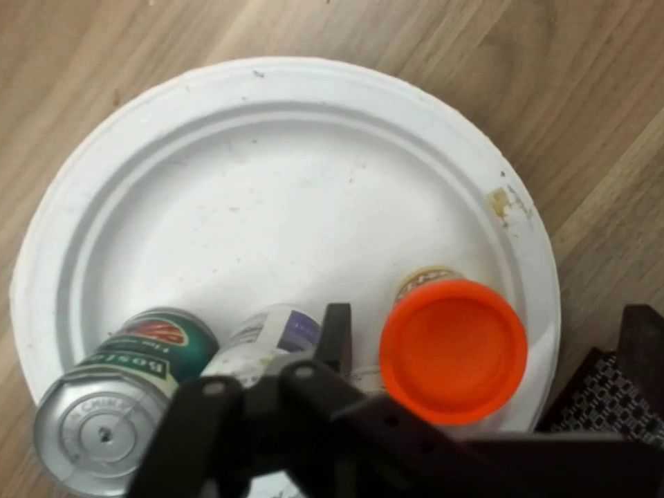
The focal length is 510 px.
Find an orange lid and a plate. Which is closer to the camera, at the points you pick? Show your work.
Orange lid: at (452, 341), depth ≈ 17.2 cm
Plate: at (286, 180), depth ≈ 20.9 cm
Depths: 17.2 < 20.9
Answer: orange lid
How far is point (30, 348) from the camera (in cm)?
20.1
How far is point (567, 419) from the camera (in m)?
0.217
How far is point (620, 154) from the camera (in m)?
0.215
